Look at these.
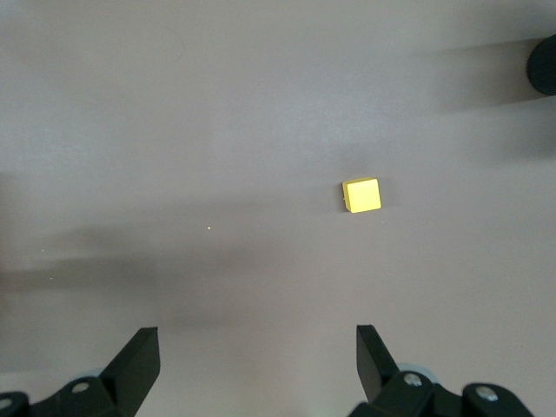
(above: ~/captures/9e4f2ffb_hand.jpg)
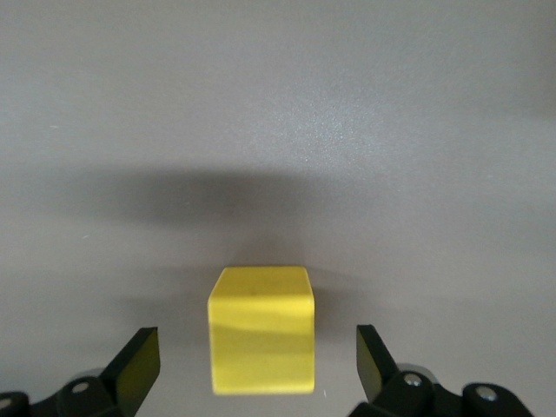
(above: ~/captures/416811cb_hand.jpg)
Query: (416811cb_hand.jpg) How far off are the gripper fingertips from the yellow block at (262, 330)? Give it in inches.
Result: 0.5
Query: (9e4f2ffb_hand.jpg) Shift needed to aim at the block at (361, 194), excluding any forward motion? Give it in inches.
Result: 5.8 right; 1.5 up
